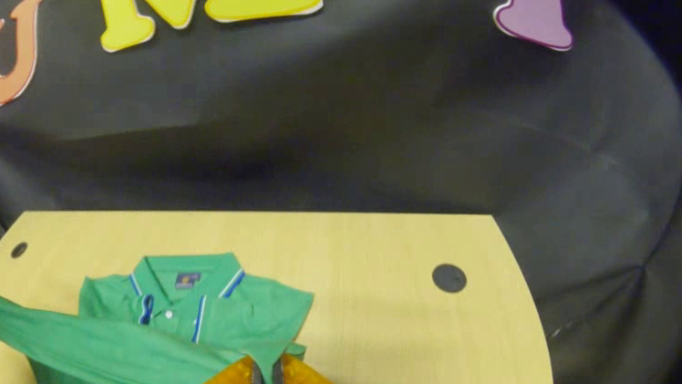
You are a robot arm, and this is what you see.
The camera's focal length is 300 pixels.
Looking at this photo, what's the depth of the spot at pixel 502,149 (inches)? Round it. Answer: 17in.
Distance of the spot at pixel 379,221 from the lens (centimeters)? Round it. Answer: 50cm.
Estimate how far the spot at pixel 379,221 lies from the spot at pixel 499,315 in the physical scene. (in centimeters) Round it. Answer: 26cm.
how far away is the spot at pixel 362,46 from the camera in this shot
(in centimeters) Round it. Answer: 34cm.
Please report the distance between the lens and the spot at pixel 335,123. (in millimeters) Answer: 421mm.
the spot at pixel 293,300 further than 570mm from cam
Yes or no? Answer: No.
